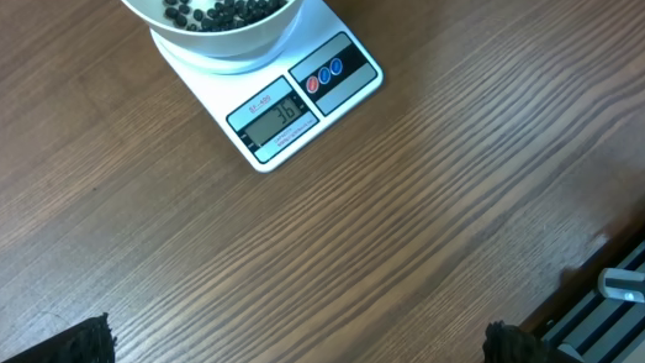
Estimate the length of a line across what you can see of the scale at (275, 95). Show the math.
Physical span ≈ 15.0 cm
Edges: (206, 107), (329, 8)
Span in pixels = √((329 - 206)² + (107 - 8)²) = 158 px
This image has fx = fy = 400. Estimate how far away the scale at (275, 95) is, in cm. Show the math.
Distance = focal length × physical span / span in pixels = 400 × 15.0 / 158 = 38.0 cm
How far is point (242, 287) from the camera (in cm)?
35.6
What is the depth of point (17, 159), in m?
0.369
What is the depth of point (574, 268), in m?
0.368
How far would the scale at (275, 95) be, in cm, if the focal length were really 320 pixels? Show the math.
Distance = focal length × physical span / span in pixels = 320 × 15.0 / 158 = 30.4 cm
